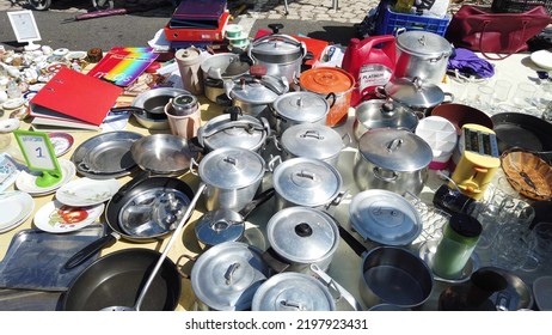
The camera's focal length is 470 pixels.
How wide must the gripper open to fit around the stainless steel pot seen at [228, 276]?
0.19 meters.
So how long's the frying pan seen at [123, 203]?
0.44 meters.
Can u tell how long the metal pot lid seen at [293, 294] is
0.18 meters.
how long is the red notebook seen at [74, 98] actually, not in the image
0.36 meters.
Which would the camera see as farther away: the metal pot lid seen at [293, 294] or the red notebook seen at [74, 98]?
The red notebook.
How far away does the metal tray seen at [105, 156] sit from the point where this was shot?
1.67 meters.
